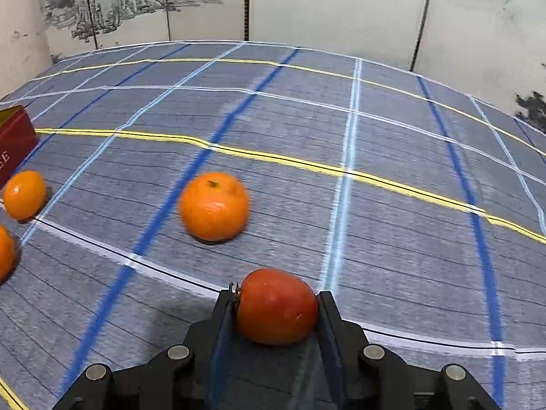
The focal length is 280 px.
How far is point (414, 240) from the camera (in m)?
0.16
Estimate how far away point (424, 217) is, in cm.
17.0
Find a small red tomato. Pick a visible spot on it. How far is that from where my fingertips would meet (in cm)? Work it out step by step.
Where the fingertips would meet: at (277, 304), depth ~ 12.9 cm
Small red tomato: at (276, 306), depth ~ 10.0 cm
Ahead = object depth - fingertip depth = 10.0 - 12.9 = -2.9 cm
Right of the fingertips ~ -0.1 cm
Down from the fingertips ~ -0.7 cm
Distance = sqrt(ahead**2 + right**2 + down**2) = sqrt((-2.9)**2 + (-0.1)**2 + (-0.7)**2) = 3.0 cm
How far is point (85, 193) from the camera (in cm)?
17.3
